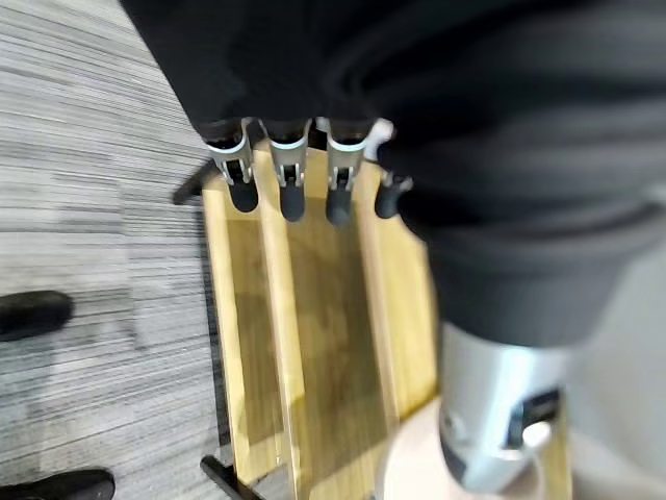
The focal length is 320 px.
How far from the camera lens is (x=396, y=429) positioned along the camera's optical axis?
11.07 inches

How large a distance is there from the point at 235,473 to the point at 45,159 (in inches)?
23.81

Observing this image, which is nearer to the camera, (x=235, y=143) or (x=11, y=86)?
(x=235, y=143)

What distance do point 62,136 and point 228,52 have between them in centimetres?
66.4

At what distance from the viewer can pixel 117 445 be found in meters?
0.54

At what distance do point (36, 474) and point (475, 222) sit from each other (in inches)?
27.46

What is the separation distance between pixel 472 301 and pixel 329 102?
0.178 ft

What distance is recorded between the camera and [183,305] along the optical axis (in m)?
0.63

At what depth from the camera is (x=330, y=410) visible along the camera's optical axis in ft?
1.55

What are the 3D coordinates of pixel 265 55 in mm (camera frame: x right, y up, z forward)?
(-15, 41, 63)

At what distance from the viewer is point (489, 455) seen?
115mm

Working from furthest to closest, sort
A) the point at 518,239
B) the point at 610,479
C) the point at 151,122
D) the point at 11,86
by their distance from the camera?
1. the point at 151,122
2. the point at 11,86
3. the point at 610,479
4. the point at 518,239

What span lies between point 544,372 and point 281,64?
9.0 centimetres

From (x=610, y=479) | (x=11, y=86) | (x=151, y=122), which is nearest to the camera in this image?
(x=610, y=479)

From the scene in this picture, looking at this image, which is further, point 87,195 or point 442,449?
point 87,195

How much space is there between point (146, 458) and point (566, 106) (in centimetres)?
72.7

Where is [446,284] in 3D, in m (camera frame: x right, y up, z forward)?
(0.028, -0.004, 0.086)

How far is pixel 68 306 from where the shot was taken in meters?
0.51

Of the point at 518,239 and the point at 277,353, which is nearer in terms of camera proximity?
the point at 518,239

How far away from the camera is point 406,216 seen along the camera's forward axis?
0.08 m

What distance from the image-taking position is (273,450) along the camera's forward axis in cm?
60.5

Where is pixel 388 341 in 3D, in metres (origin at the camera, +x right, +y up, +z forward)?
(0.044, -0.067, 0.305)

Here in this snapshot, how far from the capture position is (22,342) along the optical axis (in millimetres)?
476
